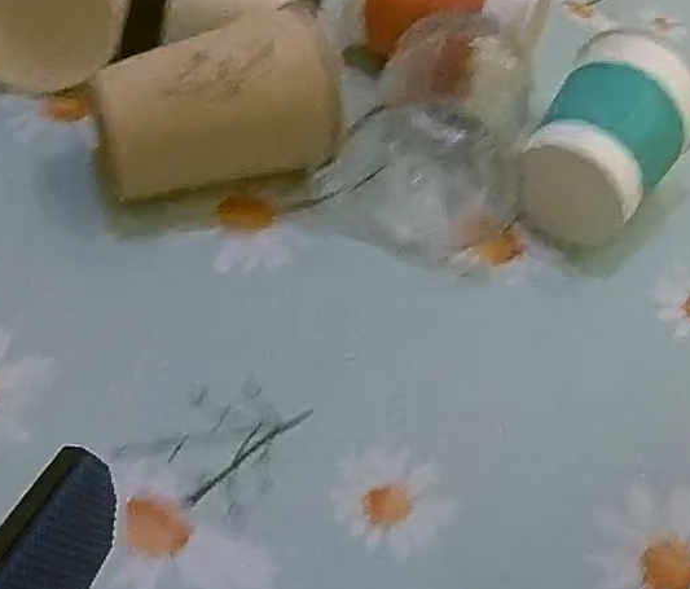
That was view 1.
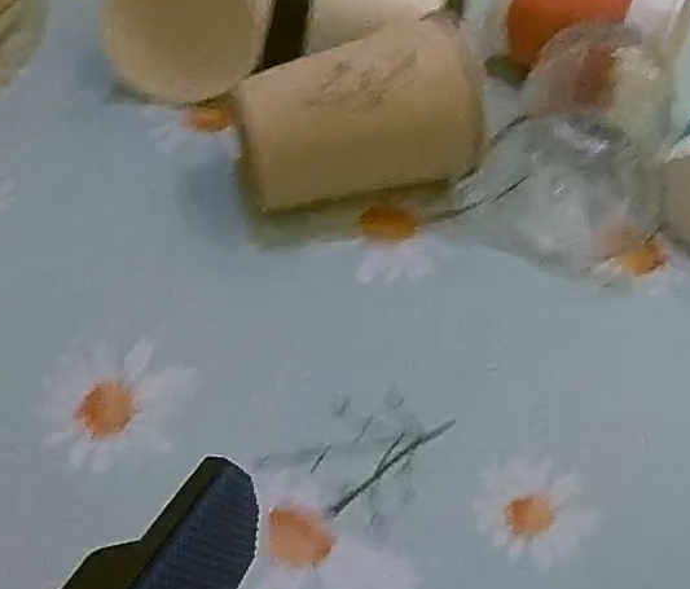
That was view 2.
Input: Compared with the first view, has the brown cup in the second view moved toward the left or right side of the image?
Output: Right
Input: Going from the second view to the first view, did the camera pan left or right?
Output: Right
